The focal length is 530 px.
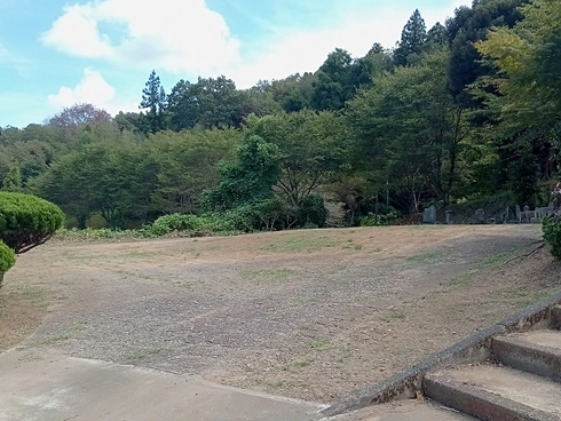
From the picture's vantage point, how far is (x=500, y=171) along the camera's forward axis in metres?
21.3

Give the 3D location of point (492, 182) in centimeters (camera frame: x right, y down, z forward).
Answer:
(888, -118, 2186)

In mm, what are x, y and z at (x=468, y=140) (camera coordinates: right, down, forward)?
(7649, -2859, 21343)

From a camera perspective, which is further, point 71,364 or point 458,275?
point 458,275

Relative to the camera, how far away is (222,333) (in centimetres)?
496

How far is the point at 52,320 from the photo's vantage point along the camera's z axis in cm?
605

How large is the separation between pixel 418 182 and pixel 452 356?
19931 millimetres

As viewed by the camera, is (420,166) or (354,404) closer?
(354,404)

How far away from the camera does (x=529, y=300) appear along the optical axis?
4452mm

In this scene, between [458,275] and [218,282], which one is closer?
[458,275]

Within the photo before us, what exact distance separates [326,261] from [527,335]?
5.64 metres

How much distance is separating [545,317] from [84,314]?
4.94 m

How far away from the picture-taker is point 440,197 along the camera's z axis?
22.5 m

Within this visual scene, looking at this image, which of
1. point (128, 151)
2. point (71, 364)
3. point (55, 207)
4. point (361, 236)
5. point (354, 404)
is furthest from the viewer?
point (128, 151)

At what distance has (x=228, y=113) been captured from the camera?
46.6 metres

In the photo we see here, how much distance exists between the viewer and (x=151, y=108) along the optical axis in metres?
55.7

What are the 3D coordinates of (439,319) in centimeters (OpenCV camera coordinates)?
(137, 95, 451)

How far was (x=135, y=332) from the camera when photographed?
5.26 metres

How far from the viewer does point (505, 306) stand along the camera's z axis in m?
4.47

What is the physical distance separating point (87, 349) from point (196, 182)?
889 inches

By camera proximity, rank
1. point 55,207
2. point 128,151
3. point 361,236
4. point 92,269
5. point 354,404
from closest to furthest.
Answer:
point 354,404 < point 55,207 < point 92,269 < point 361,236 < point 128,151

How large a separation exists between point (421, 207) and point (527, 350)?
20550mm

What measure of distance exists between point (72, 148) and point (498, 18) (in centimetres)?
3330
